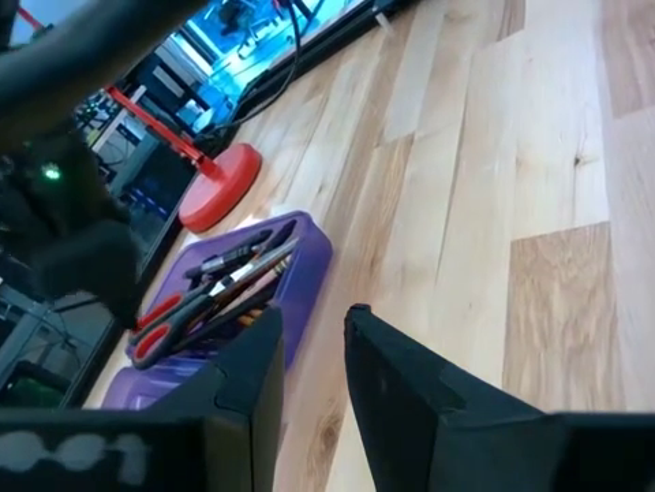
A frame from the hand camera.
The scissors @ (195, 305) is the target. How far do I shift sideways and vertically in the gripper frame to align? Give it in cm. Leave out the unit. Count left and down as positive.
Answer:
8.2, 12.4
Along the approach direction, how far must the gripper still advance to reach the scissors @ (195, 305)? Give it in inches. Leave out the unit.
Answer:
10.0
